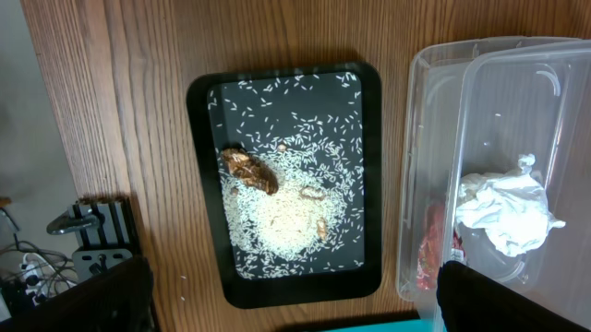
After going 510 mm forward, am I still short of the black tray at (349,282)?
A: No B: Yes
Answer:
A
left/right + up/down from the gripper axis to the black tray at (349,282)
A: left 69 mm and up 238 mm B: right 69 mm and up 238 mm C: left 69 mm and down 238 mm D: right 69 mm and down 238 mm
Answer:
D
